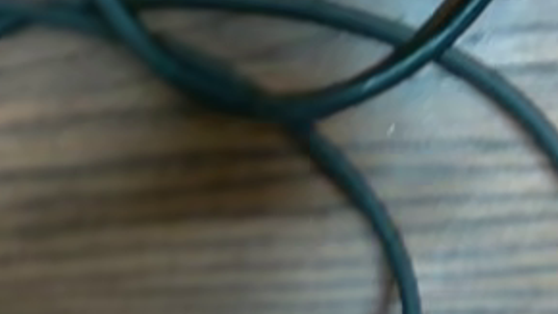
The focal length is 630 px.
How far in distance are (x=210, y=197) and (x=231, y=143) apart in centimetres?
1.2

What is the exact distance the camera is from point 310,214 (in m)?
0.13

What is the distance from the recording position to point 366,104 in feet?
0.41

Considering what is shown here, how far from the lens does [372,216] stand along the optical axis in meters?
0.13

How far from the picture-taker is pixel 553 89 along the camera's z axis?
0.403 feet

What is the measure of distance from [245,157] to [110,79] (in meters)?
0.03

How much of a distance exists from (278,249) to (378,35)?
0.155 ft

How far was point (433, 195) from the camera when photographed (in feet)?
0.42

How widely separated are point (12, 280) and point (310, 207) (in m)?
0.07

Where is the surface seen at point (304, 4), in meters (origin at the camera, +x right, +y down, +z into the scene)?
(0.005, -0.028, 0.122)

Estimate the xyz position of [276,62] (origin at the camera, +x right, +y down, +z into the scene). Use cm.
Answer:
(0.0, -1.8, 12.5)

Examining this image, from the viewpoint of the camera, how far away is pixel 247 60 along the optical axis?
0.410 ft

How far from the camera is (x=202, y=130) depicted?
0.418ft

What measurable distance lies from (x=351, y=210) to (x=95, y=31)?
0.201 feet

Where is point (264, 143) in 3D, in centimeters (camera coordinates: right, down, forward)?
(-0.3, -0.2, 12.7)

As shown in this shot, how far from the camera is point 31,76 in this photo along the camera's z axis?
0.13 m

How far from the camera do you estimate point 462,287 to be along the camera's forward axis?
0.13 m

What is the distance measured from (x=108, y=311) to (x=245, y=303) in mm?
29
